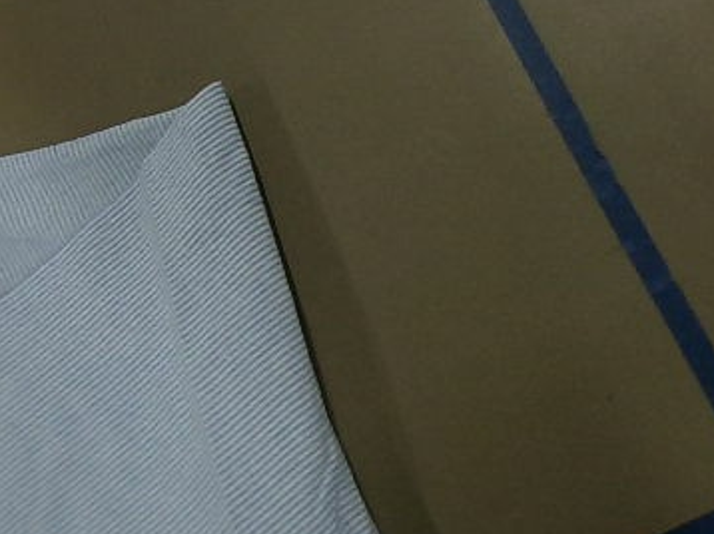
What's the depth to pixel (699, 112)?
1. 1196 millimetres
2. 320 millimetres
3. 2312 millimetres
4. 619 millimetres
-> 2
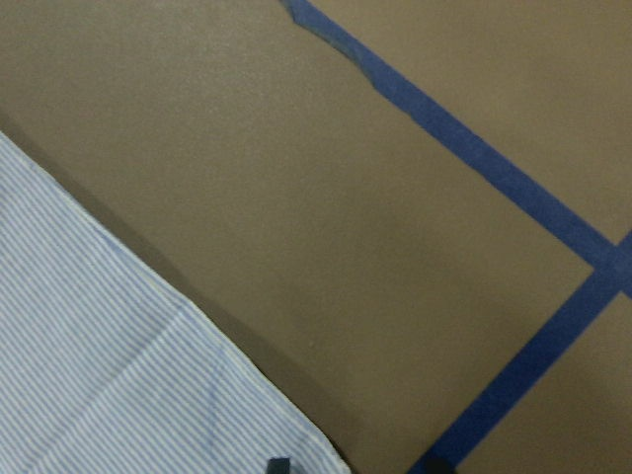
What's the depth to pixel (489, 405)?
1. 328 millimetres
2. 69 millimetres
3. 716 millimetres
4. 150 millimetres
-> 4
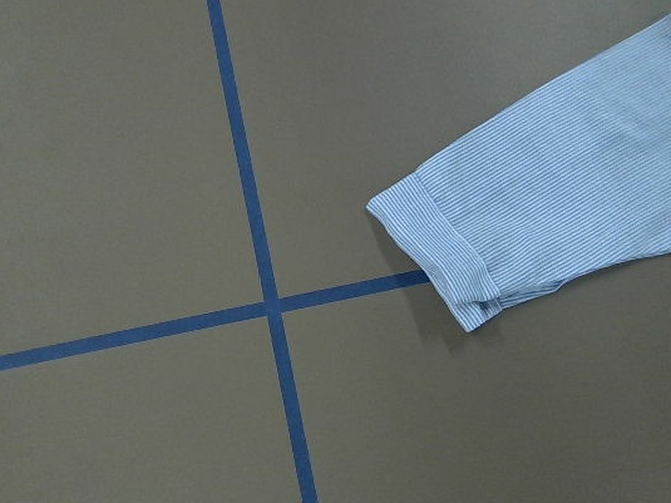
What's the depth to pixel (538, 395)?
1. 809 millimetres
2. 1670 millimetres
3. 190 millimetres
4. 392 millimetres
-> 4
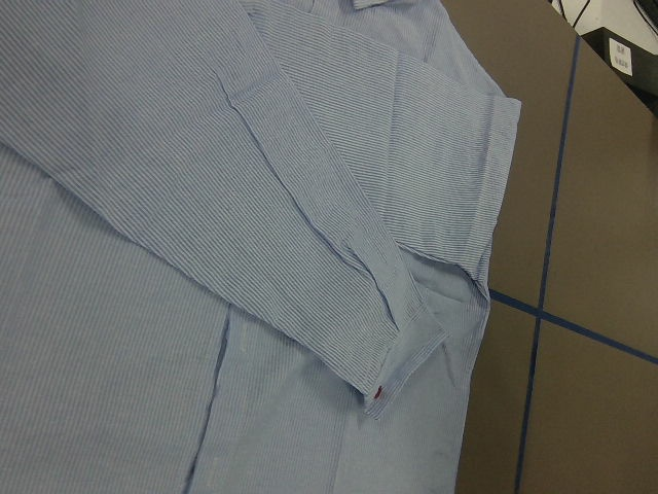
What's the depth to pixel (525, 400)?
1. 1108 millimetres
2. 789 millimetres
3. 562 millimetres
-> 3
